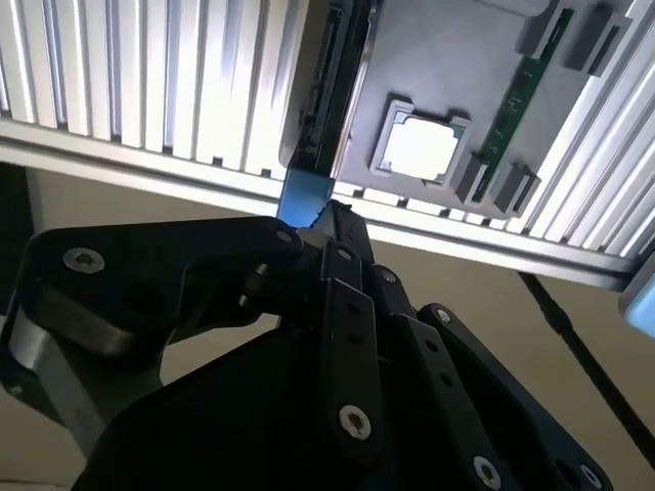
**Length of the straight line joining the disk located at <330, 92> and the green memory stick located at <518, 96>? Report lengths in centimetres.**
19 cm

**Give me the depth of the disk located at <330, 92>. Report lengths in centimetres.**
15 cm

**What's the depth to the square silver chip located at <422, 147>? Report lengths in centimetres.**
31 cm

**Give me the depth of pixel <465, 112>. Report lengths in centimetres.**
30 cm

